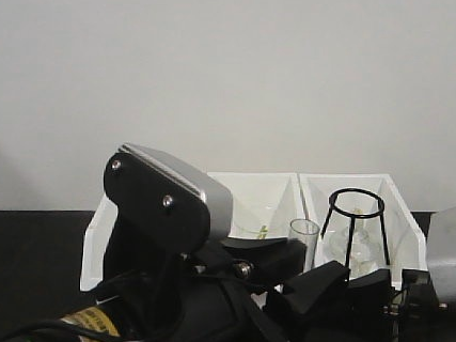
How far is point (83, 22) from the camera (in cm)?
85.9
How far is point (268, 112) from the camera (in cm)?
92.0
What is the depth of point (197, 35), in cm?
86.4
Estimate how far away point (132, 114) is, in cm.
91.8
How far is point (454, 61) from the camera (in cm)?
88.3
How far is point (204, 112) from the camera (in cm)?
92.2
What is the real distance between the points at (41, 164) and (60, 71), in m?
0.18
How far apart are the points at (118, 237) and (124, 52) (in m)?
0.67
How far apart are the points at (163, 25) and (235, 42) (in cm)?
12.0
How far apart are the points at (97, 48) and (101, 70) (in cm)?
3.6
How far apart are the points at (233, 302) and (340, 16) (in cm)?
68.5
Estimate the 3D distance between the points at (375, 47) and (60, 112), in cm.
55.2
